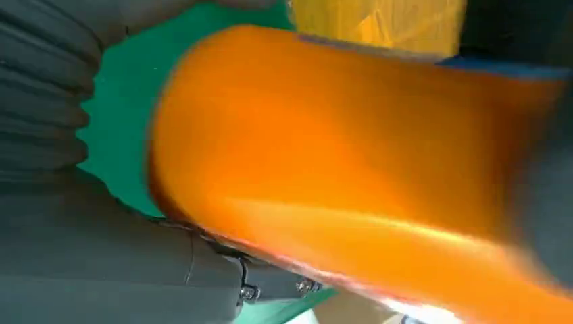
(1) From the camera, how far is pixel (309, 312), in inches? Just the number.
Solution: 30.1
